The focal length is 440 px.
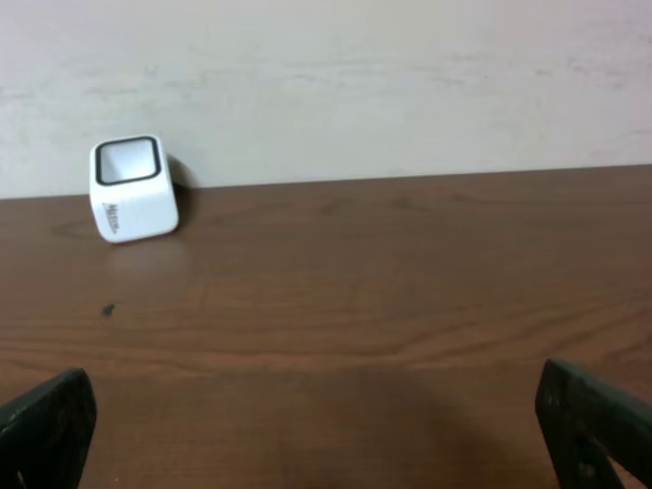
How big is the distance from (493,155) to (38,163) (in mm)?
624

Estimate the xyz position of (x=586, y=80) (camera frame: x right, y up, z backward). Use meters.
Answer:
(0.321, 0.203, -0.555)

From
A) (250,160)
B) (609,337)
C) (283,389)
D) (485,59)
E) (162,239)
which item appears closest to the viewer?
(283,389)

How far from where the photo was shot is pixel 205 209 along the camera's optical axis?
0.55 meters

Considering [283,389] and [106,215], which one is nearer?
[283,389]

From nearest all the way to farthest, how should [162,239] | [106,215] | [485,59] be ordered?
[106,215] < [162,239] < [485,59]

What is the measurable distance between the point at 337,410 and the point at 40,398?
9.34 inches

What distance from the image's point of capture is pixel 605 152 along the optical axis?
0.61 m

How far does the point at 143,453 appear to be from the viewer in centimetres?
26.8

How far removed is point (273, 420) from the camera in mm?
288

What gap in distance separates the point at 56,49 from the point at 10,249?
0.24 m

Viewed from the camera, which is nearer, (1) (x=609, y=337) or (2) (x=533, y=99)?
(1) (x=609, y=337)

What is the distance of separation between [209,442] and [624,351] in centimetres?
30.1

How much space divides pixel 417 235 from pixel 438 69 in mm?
214

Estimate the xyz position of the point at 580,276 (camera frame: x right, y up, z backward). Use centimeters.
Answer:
(23.2, -2.9, -41.1)

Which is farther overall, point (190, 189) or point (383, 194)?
point (190, 189)

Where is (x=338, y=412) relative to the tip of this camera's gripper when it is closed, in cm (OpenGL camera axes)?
(1.3, -7.6, -19.7)

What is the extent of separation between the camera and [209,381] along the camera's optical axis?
1.042 feet

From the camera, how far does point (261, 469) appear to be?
259 mm

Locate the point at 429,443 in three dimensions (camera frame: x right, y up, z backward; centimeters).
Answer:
(6.3, -12.2, -27.1)

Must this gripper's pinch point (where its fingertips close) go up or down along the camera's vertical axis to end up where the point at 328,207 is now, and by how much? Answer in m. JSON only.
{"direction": "up", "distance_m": 0.081}

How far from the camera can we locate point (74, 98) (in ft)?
1.78

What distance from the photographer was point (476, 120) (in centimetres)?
57.5

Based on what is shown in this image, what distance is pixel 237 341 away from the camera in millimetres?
352

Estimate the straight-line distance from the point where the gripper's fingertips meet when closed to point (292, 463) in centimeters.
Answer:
19.3

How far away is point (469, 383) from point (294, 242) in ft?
0.78

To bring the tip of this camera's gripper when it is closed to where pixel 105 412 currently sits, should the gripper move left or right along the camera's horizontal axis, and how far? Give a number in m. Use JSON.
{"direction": "left", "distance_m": 0.147}
